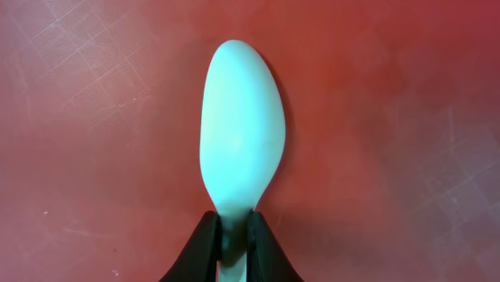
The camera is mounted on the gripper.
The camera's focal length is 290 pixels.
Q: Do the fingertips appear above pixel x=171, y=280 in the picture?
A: yes
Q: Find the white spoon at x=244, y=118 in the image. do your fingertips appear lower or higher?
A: lower
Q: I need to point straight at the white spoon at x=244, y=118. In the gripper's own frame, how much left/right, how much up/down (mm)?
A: 4 to the right; 33 up
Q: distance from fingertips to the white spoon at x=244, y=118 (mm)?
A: 35
